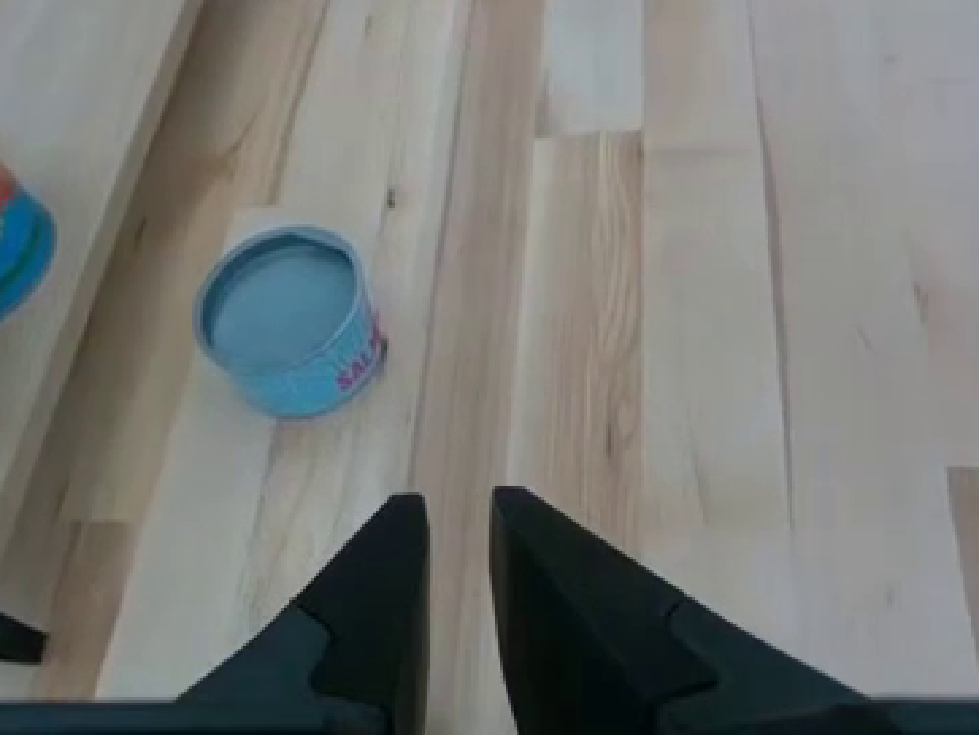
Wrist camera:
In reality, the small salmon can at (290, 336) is 63 mm wide.
